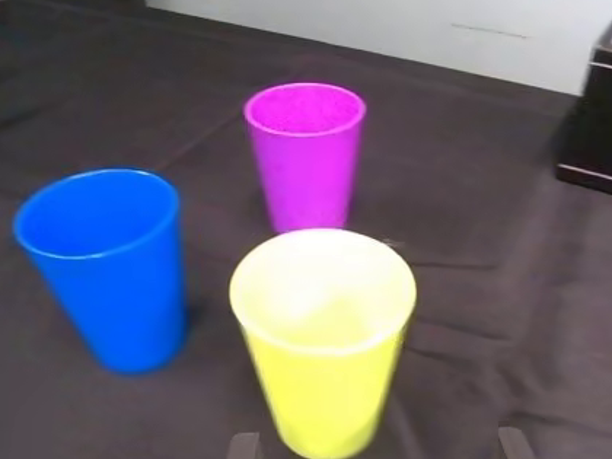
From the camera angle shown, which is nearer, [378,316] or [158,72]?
[378,316]

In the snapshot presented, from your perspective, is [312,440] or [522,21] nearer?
[312,440]

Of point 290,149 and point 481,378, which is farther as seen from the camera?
point 290,149

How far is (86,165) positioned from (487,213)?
0.289 m

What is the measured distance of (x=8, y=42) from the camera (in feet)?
2.096

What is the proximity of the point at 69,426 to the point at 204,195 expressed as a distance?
0.603 feet

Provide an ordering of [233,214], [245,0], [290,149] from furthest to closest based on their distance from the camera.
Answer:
[245,0] → [233,214] → [290,149]

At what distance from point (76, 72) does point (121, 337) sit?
0.398 m

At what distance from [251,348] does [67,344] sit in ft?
0.438

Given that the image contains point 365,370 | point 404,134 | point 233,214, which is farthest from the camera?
point 404,134

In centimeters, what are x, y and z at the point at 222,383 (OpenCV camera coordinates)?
(-3.9, 7.3, 27.0)

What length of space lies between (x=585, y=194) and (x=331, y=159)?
198mm

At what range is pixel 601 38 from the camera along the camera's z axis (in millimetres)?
352

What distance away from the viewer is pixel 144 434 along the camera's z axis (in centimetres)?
25.0

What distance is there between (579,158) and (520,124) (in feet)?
0.298

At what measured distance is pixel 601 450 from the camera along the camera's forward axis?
0.232 meters

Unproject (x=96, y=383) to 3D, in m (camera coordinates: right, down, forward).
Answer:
(-0.099, 0.073, 0.274)

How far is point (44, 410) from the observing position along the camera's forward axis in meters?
0.263

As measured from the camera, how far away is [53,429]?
0.255 metres

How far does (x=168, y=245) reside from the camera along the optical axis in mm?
243

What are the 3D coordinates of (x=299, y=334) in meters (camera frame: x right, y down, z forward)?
(-0.003, 0.044, 0.237)

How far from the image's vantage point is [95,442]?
24.8 centimetres

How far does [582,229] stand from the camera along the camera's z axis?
0.355 m
